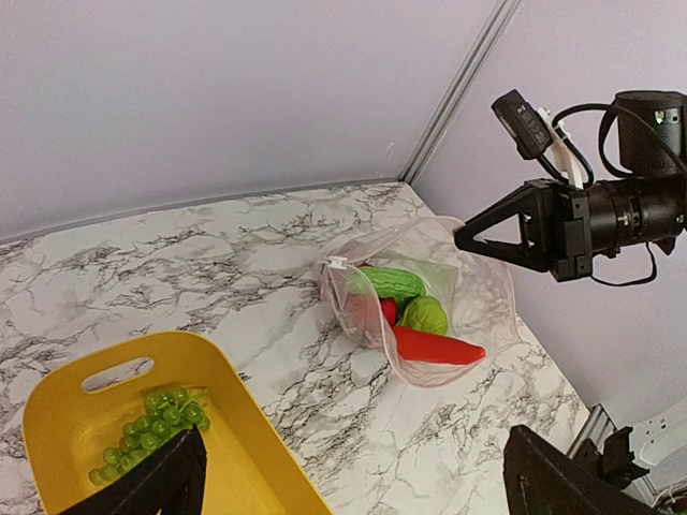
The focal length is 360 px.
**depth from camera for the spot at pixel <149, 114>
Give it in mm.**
437 millimeters.

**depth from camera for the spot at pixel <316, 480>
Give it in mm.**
370 millimeters.

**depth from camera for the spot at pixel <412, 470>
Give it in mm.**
416 millimeters.

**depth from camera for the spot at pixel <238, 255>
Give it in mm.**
548 millimeters.

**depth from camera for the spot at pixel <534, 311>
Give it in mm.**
725 millimeters.

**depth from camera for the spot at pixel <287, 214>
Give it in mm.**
654 millimeters.

